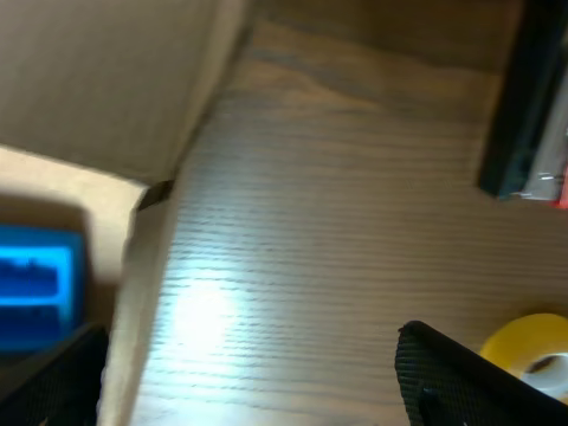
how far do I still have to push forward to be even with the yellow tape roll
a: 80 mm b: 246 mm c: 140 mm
a: 80 mm
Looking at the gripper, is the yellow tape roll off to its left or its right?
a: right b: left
a: right
